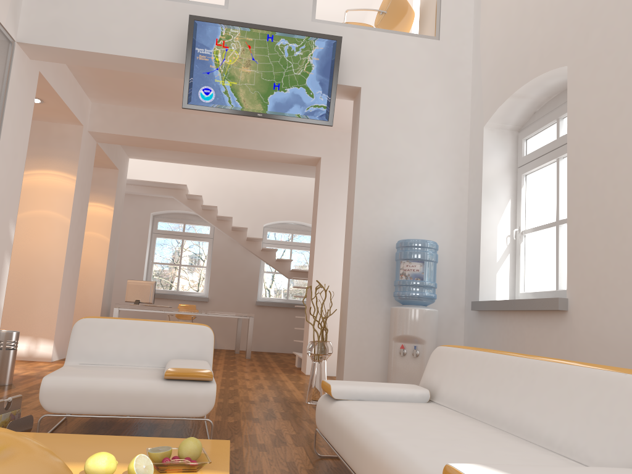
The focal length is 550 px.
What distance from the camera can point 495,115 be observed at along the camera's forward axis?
493 cm

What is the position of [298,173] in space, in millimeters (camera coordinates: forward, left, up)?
(10192, 328, 1189)

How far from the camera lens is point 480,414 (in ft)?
7.79

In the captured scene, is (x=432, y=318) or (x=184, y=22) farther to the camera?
(x=184, y=22)

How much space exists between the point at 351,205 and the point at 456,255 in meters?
1.10

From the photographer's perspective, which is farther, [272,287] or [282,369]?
[272,287]

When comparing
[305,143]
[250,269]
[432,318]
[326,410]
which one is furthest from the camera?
[250,269]

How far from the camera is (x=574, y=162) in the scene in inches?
143

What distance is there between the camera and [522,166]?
196 inches

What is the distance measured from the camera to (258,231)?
37.4 ft

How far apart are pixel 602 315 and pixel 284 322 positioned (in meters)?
8.43

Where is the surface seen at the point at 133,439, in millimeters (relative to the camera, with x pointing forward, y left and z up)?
(2489, 832, -919)

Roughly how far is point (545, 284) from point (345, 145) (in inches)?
145

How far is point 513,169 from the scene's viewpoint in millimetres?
5088

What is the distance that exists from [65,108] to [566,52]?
17.8 ft

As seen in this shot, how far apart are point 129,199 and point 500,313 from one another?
8.60 m

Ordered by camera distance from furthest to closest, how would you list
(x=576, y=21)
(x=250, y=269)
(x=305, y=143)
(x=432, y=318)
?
(x=250, y=269), (x=305, y=143), (x=432, y=318), (x=576, y=21)

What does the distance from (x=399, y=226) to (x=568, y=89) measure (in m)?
1.92

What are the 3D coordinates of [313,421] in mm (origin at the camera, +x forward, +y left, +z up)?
(4043, 21, -1361)

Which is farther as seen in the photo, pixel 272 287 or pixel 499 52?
pixel 272 287

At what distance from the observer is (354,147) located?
5361mm

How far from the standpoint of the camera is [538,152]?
4.72 meters

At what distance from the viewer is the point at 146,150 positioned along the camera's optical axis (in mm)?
9439
